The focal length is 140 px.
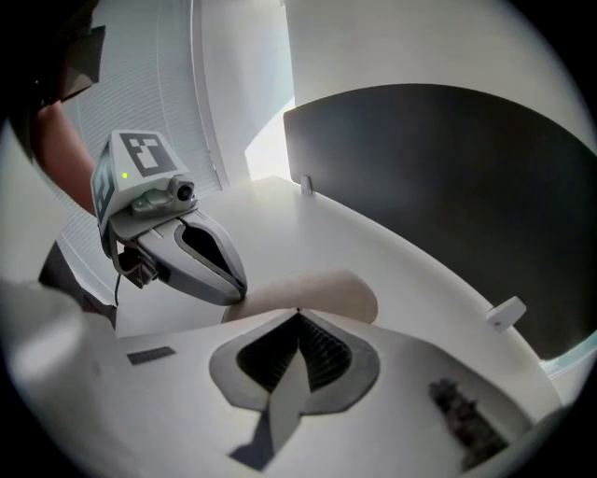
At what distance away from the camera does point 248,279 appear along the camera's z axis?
210mm

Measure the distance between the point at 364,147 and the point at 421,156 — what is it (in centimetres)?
9.7

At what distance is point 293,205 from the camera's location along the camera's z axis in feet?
1.250

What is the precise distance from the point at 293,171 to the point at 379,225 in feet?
1.089

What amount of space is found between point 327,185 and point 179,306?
0.394 metres

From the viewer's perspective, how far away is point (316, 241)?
260mm

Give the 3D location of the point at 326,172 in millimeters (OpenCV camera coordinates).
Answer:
(65, -160, 313)

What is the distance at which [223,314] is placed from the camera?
6.47 inches

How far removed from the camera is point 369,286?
17.9 cm

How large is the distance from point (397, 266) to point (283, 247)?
19.8 cm

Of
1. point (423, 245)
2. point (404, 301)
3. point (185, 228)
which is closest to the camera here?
point (185, 228)

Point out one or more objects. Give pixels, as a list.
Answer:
- case [326, 291]

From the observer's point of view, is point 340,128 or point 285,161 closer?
point 340,128

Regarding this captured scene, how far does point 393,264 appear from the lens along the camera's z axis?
199 millimetres

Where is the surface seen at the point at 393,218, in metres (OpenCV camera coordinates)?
(0.161, -0.035, 0.216)

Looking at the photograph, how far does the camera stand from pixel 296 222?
316 mm

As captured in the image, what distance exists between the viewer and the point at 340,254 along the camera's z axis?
23.0cm

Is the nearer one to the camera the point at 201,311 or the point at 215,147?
the point at 201,311
